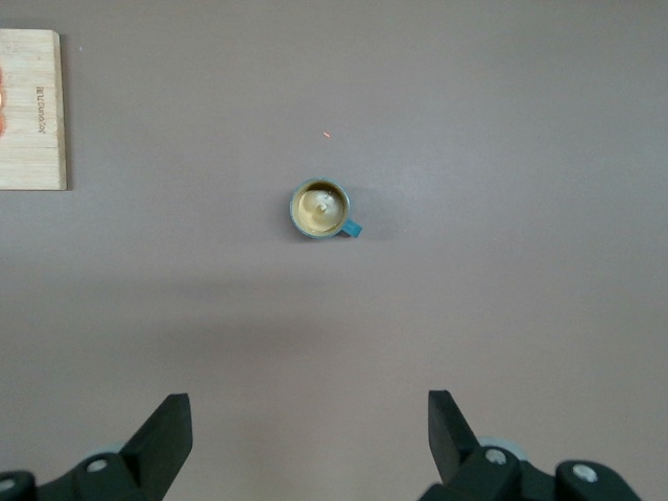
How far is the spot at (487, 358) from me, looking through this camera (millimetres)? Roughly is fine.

668 millimetres.

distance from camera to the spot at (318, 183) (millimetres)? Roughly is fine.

611 millimetres.

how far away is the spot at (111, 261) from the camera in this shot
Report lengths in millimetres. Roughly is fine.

651 millimetres.

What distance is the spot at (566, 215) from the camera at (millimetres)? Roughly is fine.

650 millimetres.

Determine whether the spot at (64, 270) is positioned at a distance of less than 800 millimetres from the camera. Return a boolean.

True

